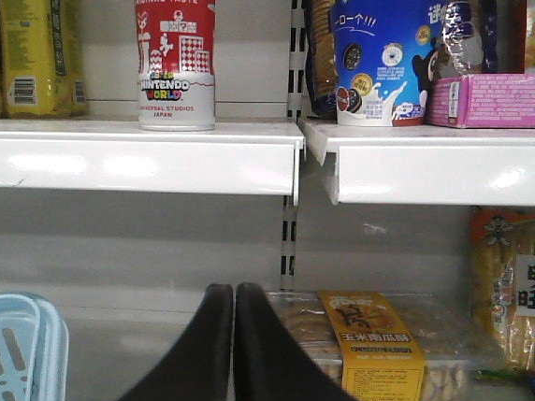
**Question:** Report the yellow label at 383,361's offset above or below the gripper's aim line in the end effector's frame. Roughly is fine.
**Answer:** 21 cm down.

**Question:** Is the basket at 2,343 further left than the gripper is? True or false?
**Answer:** True.

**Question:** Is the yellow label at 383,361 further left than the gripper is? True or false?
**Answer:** False.

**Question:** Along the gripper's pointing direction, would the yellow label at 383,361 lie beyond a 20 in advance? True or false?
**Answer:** False.

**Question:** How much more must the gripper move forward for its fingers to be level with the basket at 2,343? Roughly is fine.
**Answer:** Roughly 19 cm.

